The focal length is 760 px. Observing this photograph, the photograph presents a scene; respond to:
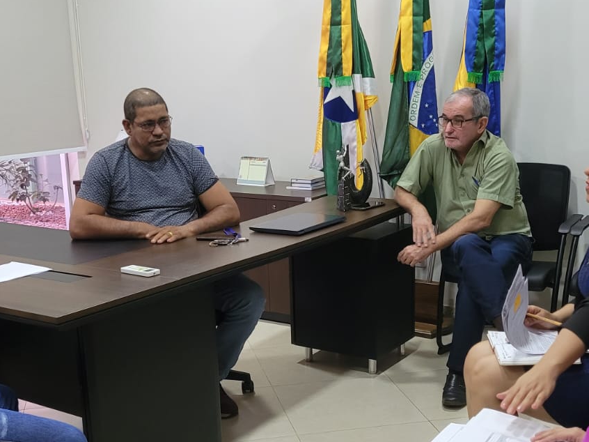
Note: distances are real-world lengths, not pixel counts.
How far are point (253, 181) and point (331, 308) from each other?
47.1 inches

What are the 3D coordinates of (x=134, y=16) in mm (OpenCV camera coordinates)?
(-1049, -1328, 5109)

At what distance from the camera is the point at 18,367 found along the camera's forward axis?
2.41 m

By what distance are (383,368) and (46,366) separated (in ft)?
5.53

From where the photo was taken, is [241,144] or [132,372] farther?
[241,144]

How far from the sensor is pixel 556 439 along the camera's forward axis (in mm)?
1520

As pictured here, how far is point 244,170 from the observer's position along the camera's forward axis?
4.45 meters

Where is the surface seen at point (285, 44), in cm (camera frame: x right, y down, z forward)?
(-5, -100, 447)

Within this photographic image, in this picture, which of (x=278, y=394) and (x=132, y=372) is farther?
(x=278, y=394)

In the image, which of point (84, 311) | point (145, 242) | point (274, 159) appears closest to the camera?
point (84, 311)

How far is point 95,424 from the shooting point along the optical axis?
2071 millimetres

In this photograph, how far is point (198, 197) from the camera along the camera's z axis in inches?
128

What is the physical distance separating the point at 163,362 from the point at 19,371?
0.51 m

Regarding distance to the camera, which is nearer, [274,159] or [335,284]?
[335,284]

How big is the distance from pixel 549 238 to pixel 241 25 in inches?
86.5

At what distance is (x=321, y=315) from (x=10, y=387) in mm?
1517

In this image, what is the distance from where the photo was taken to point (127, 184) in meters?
3.12

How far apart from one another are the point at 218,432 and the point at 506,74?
2.31m

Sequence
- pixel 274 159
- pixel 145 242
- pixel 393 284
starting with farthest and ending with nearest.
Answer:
pixel 274 159, pixel 393 284, pixel 145 242

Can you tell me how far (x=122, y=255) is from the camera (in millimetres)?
2639

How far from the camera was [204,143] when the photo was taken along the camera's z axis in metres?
4.93

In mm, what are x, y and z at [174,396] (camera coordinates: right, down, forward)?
(-376, 548, 2336)

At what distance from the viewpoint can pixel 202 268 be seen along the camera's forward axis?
7.79 ft
